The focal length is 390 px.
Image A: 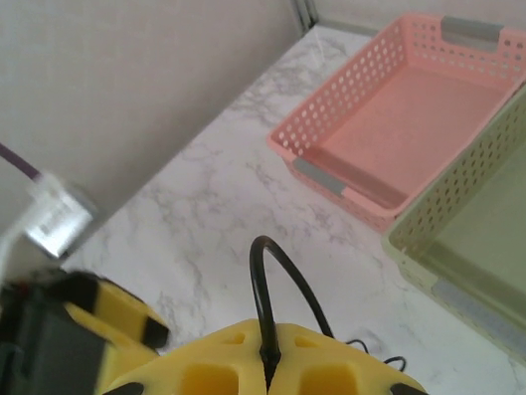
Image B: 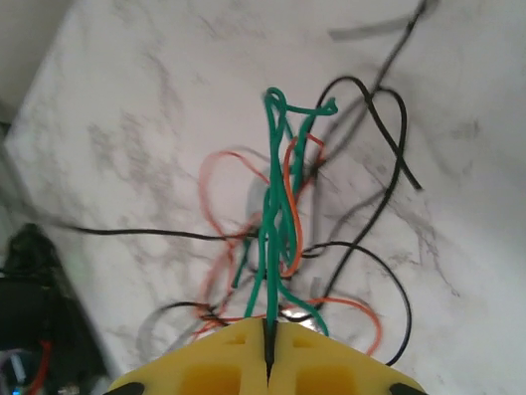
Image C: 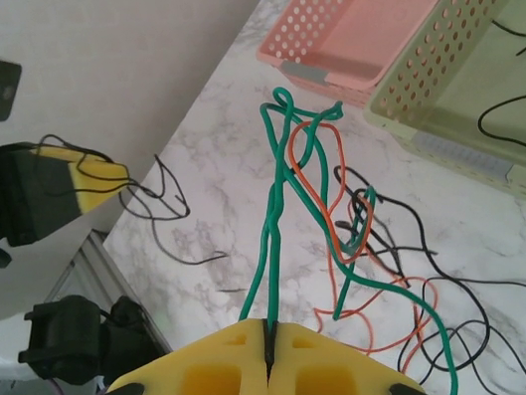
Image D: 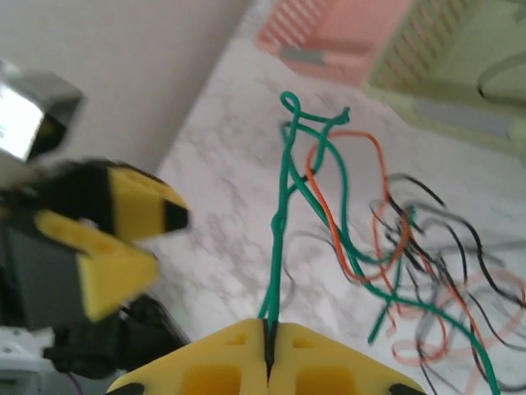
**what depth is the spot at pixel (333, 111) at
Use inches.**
About 19.4 inches

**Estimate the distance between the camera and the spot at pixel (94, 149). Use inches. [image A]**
About 25.9 inches

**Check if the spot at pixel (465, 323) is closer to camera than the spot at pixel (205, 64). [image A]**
Yes

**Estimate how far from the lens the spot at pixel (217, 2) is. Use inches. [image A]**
About 27.1 inches

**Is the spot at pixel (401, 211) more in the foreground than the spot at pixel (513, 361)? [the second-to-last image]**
No

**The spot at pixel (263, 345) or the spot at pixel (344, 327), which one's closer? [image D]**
The spot at pixel (263, 345)

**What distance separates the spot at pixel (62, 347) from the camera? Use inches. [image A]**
About 7.9 inches

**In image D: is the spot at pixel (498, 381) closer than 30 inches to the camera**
Yes

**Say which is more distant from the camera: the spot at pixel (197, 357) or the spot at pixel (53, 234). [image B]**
The spot at pixel (53, 234)

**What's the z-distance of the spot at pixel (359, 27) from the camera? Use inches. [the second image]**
About 9.0 inches

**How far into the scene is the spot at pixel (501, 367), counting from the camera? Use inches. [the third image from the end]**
About 6.4 inches

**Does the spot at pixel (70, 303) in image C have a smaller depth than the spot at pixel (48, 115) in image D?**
No

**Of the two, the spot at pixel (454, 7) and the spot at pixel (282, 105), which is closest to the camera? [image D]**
The spot at pixel (454, 7)

